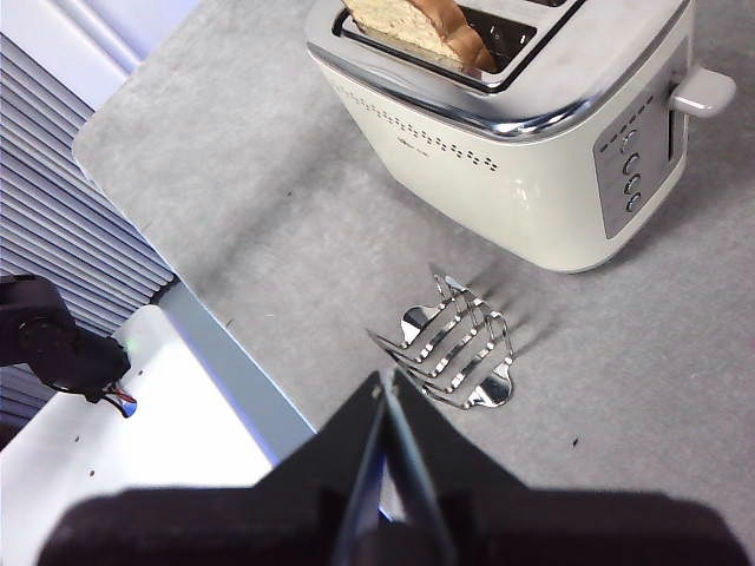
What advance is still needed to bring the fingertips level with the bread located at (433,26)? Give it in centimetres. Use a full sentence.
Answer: Only counting the approach direction, the bread located at (433,26) is forward of the fingertip plane by 23.9 cm.
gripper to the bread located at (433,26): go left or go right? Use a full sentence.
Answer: The lateral correction needed for the bread located at (433,26) is to the right.
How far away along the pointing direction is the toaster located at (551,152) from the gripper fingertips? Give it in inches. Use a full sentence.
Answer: The forward offset of the toaster located at (551,152) from the gripper's fingertips along the gripper's pointing direction is 7.3 in.
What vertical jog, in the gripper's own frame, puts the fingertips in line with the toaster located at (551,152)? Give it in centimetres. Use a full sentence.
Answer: In the gripper frame, the vertical correction needed to align with the toaster located at (551,152) is 3.3 cm up.
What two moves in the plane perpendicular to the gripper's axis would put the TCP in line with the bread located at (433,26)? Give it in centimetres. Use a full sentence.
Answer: In the tool frame, pointing the fingers straight at the bread located at (433,26) calls for a shift of 2.7 cm right and 9.8 cm up.
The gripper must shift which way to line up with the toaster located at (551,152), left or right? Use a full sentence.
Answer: For alignment with the toaster located at (551,152), the direction of travel is right.
